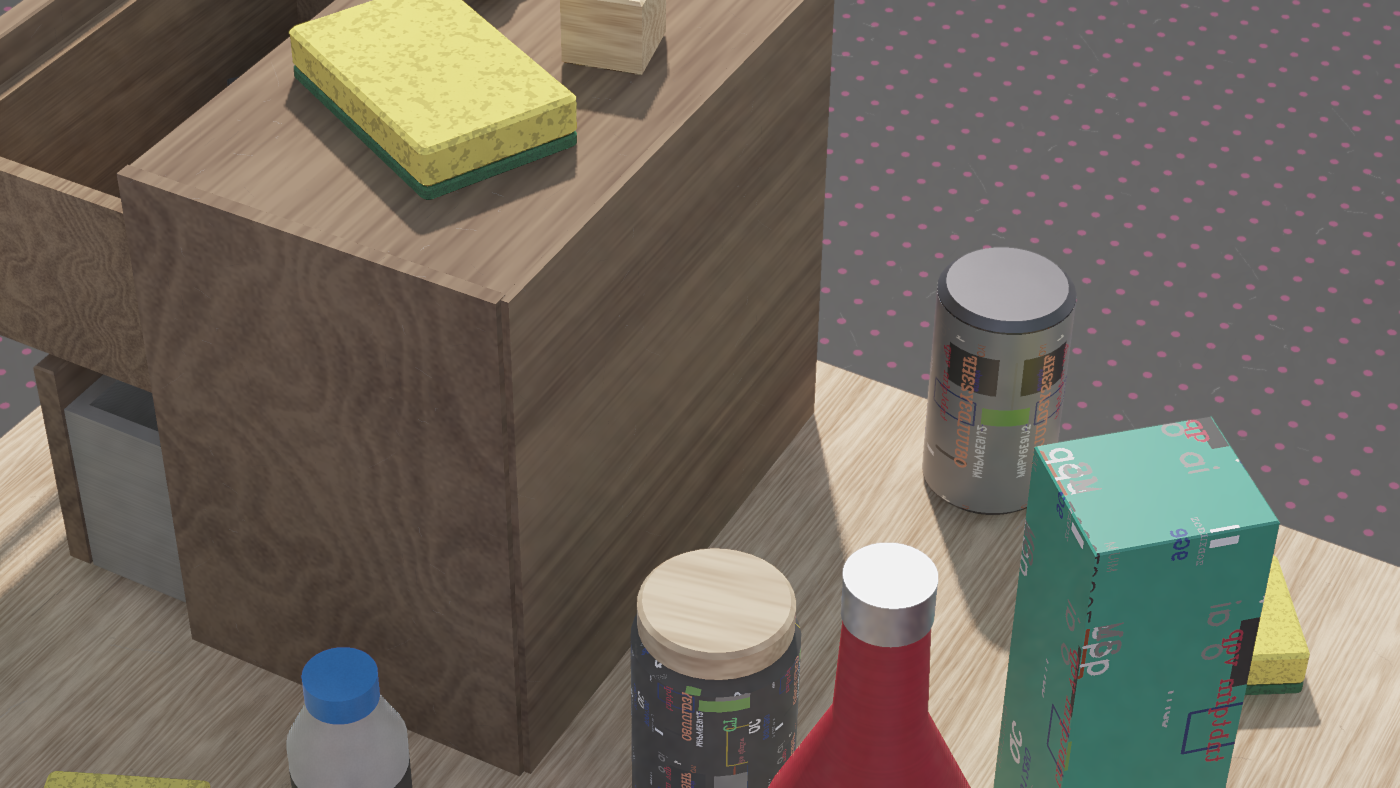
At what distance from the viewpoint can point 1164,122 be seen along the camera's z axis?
115.81 inches

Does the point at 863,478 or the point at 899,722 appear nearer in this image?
the point at 899,722

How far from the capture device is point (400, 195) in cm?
104.0

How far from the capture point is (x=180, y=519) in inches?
45.92

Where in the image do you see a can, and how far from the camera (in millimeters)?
(995, 376), 1228 millimeters

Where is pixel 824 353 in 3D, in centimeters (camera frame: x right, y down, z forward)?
(12.5, -4.1, 261.3)

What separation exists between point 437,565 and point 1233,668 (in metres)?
0.330

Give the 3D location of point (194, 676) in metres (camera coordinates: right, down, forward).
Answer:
(-0.233, 0.130, 1.199)

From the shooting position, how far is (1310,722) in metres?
1.183

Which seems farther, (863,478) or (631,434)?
(863,478)

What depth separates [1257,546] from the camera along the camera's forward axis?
0.985 m

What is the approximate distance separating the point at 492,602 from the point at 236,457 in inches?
5.15

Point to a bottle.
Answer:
(346, 727)

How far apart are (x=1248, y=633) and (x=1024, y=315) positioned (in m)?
0.246

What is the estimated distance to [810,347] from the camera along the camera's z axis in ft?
4.305

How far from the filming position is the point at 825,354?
261.2cm

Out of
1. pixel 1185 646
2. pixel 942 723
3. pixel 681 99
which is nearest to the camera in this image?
pixel 1185 646

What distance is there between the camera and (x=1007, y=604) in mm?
1241

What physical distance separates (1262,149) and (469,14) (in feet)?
6.382
